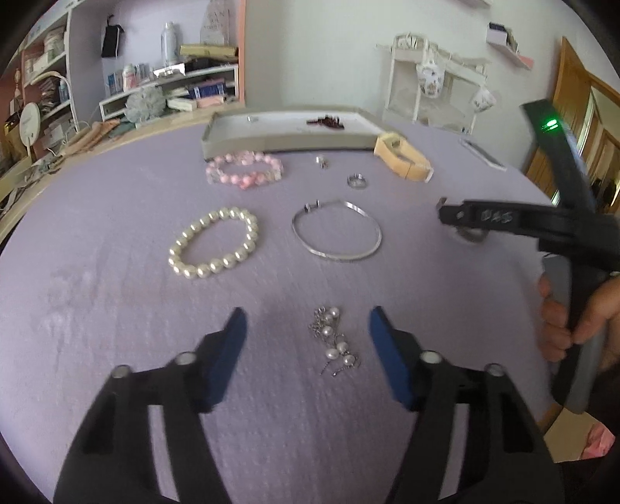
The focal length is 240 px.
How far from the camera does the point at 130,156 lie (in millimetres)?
297

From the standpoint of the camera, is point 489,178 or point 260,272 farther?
point 489,178

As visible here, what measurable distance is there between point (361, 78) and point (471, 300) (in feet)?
3.346

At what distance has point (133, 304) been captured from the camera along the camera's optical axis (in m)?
0.129

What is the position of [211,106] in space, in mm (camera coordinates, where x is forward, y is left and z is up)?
(546, 280, 419)

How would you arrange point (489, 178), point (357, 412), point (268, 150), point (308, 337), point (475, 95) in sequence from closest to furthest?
point (357, 412) < point (308, 337) < point (268, 150) < point (489, 178) < point (475, 95)

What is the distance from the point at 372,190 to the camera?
242mm

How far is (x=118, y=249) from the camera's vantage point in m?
0.160

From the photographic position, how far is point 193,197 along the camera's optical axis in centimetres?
21.4

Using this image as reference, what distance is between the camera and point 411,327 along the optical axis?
0.446 feet

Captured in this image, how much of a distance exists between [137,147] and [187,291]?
1.229ft

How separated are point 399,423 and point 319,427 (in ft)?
0.141

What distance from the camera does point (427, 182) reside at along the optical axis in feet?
0.895

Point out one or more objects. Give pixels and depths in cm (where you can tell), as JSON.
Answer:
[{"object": "silver ring", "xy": [357, 181]}, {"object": "flat grey tray", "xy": [287, 144], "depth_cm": 28.3}, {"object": "pink bead bracelet", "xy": [245, 170]}, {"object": "purple tablecloth", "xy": [97, 310]}, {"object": "pearl bracelet", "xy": [214, 243]}, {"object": "pearl earrings", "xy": [333, 341], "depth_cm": 12.7}]

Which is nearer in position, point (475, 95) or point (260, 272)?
point (260, 272)

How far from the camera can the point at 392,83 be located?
76.4cm

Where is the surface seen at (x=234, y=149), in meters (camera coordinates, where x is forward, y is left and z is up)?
(0.268, 0.093, 0.130)

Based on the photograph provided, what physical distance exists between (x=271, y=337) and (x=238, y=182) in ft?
0.531
